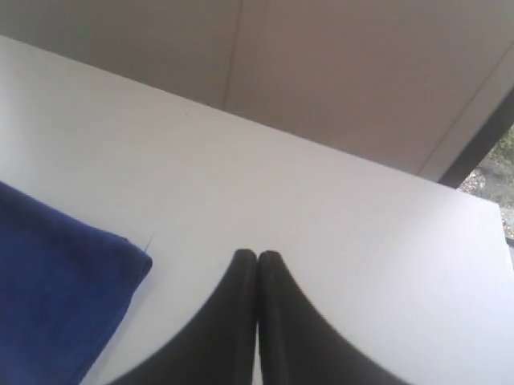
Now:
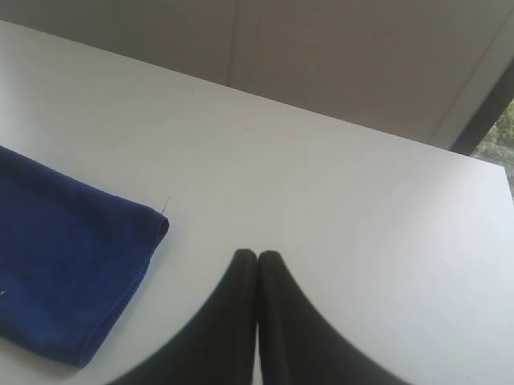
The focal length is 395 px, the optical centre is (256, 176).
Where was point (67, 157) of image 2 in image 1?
[54, 185]
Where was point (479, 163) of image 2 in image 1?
[473, 200]
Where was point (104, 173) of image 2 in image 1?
[91, 203]
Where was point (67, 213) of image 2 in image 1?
[49, 248]
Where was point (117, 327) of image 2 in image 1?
[93, 373]
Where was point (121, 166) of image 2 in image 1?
[108, 196]
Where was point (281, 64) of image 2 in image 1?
[279, 83]
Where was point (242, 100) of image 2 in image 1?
[236, 126]
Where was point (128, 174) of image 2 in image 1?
[115, 205]
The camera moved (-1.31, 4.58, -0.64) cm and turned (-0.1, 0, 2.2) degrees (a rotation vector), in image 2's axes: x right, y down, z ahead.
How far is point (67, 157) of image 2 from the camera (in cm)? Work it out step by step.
In image 1: (54, 185)
Lens distortion: small
Corrected for the turn = (54, 185) rotated by (0.1, 0, -2.2) degrees = (54, 192)
Shift in y = 192 − 157 = 35 px
Pixels from centre = 192 − 176 = 16 px
Depth = (focal length × move down − pixels from centre × move ahead) ÷ shift = (395 × 4.58 − 16 × (-0.64)) ÷ 35 = (1809.1 − (-10.24)) ÷ 35 = 1819.34 ÷ 35 = 52.0 cm
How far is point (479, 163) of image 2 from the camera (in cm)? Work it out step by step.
In image 1: (473, 200)
Lens distortion: small
Corrected for the turn = (473, 200) rotated by (0.1, 0, -2.2) degrees = (474, 191)
Shift in y = 191 − 163 = 28 px
Pixels from centre = 191 − 176 = 15 px
Depth = (focal length × move down − pixels from centre × move ahead) ÷ shift = (395 × 4.58 − 15 × (-0.64)) ÷ 28 = (1809.1 − (-9.6)) ÷ 28 = 1818.7 ÷ 28 = 65.0 cm
